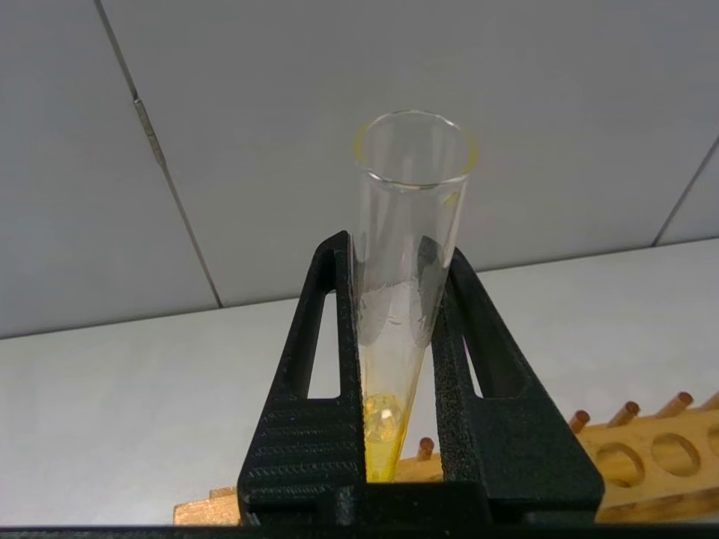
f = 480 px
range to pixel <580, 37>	289 millimetres
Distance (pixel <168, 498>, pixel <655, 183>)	442 millimetres
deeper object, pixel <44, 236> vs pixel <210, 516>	pixel <44, 236>
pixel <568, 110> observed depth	329 millimetres
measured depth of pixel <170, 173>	314 millimetres
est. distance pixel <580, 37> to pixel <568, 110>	51 millimetres
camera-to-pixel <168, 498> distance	323 millimetres
